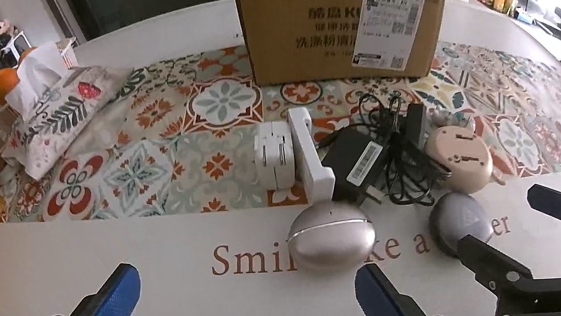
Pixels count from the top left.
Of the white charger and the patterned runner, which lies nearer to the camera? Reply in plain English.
Of the white charger and the patterned runner, nearest the camera position is the white charger.
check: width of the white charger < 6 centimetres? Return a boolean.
True
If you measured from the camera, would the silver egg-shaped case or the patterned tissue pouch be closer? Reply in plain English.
Out of the silver egg-shaped case and the patterned tissue pouch, closest to the camera is the silver egg-shaped case.
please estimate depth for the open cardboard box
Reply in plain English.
Seen from the camera, the open cardboard box lies at a depth of 23 centimetres.
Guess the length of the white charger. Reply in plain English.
Based on the photo, the length of the white charger is estimated at 6 centimetres.
